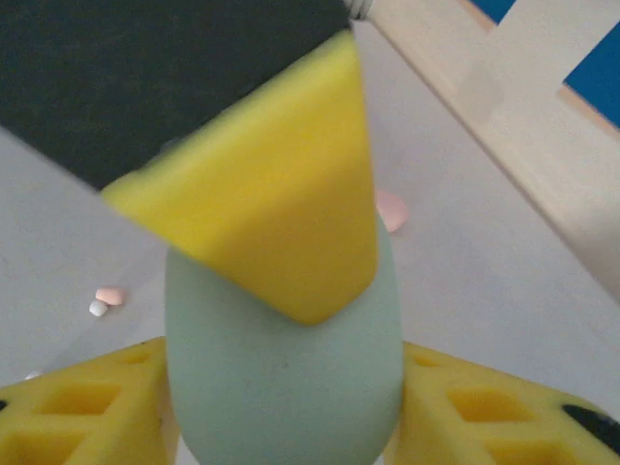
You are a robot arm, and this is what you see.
(1) How far apart are the fingertips and the case, in millimeters? Roughly is fine. Leave out the unit.
Solution: 16
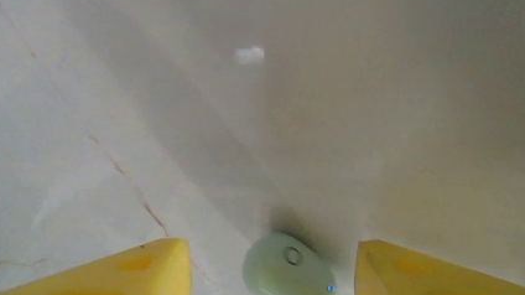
(2) How far apart are the fingertips and the loose earbud, in millimeters? Roughly is fine. Leave out the unit.
Solution: 10
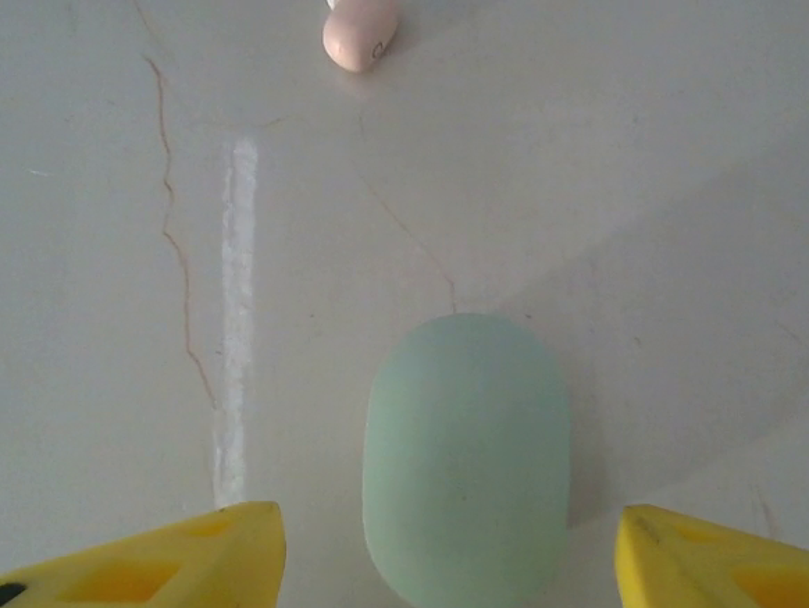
(3) How far apart are the fingertips and the pink earbud, in millimeters? Roughly is fine. Leave out the unit.
Solution: 118
